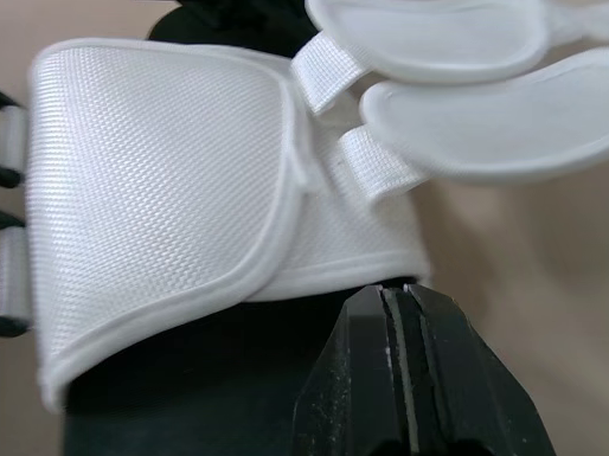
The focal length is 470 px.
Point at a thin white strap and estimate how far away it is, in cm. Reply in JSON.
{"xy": [326, 70], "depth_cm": 12.4}
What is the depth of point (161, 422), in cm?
9.7
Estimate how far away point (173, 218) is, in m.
0.103
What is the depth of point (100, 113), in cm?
11.5
